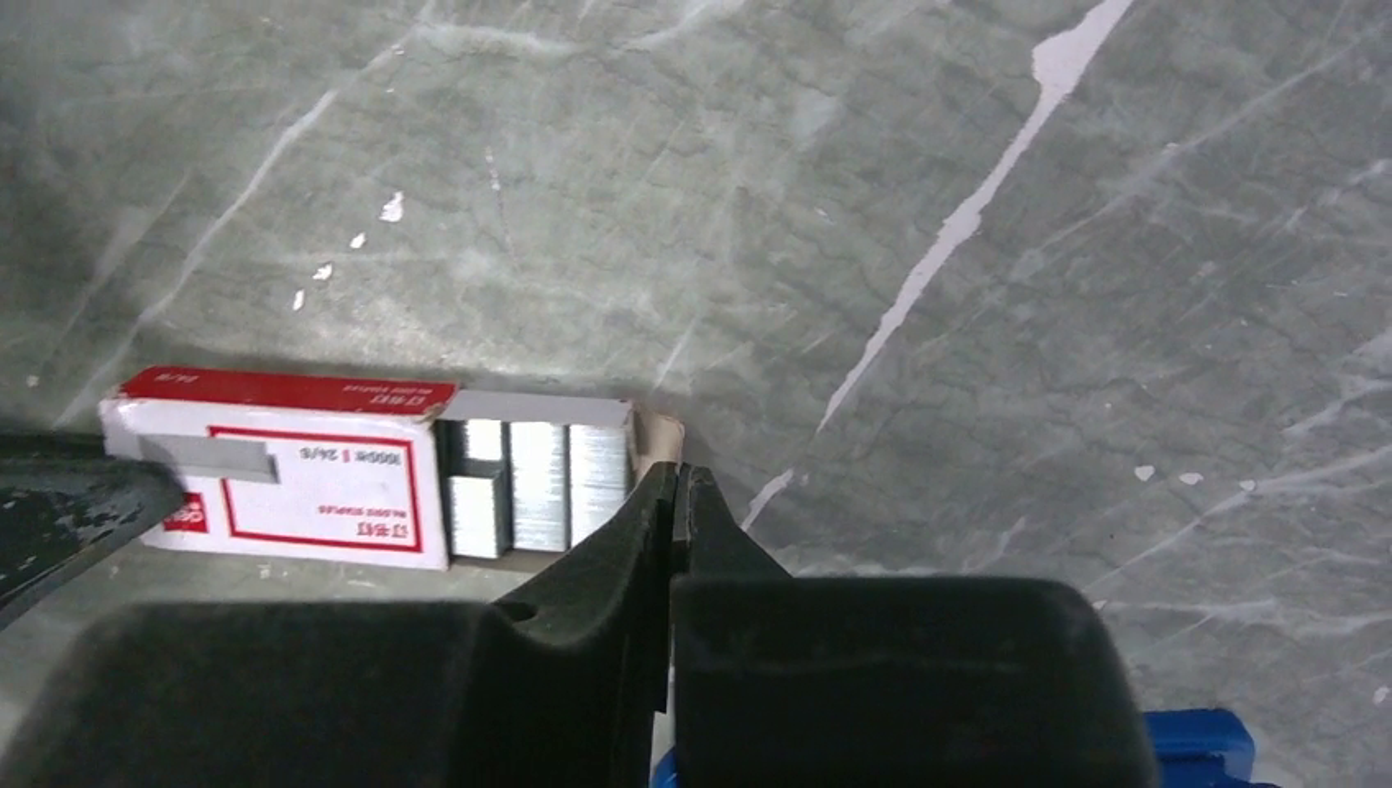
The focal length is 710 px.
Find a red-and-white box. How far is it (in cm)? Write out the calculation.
Location: (297, 452)
Edge pixels: (130, 457), (437, 475)
Span in pixels = √((437 - 130)² + (475 - 457)²) = 308 px
Physical span ≈ 6.6 cm
Distance from the camera = focal length × physical span / span in pixels = 710 × 6.6 / 308 = 15.2 cm
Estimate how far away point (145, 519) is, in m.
0.15
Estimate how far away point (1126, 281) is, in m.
0.15
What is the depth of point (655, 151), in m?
0.14
